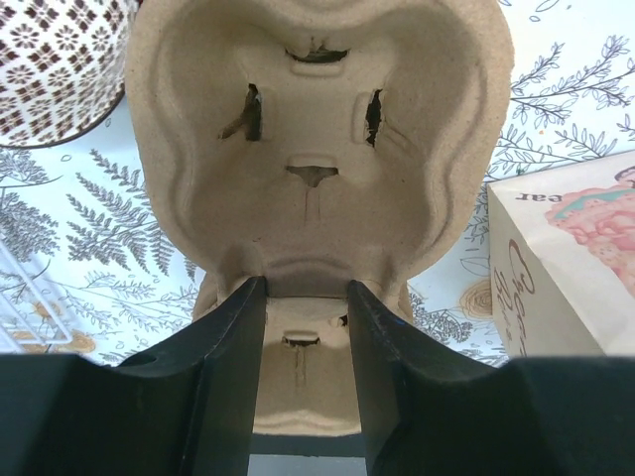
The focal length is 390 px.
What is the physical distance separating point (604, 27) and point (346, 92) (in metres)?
0.118

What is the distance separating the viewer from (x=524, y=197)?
18.9 centimetres

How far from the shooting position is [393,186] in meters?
0.147

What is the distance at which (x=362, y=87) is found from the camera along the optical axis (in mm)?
140

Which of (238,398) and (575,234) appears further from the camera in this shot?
(575,234)

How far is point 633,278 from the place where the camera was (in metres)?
0.133

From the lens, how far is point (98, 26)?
15.7 centimetres

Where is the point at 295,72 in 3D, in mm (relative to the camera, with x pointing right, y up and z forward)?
(-5, 59, 135)

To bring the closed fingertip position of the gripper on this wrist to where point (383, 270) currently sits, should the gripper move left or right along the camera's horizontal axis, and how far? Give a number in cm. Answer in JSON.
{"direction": "right", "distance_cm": 2.9}

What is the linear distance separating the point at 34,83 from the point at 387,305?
167 millimetres

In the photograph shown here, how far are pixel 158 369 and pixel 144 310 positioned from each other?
0.244 metres

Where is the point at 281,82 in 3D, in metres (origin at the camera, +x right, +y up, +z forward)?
(-0.010, 0.057, 0.139)

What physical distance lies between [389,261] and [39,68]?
0.531 ft

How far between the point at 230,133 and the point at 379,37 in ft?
0.190

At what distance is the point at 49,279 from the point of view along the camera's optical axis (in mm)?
270

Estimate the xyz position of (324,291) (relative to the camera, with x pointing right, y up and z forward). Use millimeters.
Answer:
(6, -19, 148)

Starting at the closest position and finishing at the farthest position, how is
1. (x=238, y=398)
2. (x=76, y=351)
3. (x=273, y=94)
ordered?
(x=238, y=398) → (x=273, y=94) → (x=76, y=351)

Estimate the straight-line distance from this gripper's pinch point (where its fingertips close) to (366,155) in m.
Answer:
0.058

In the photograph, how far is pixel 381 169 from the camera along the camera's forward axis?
15.3cm

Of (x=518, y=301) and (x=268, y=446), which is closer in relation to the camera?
(x=518, y=301)

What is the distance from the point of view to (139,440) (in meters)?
0.048

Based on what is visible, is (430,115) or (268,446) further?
(268,446)

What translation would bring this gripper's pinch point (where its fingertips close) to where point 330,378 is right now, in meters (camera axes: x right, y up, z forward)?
(0.013, -0.054, 0.057)

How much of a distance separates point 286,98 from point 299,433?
16.8 centimetres

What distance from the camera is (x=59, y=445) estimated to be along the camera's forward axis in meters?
0.033

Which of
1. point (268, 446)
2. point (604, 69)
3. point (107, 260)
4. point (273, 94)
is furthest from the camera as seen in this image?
point (268, 446)

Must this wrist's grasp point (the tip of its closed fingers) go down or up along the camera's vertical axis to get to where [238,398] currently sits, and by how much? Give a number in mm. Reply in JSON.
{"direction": "down", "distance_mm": 20}
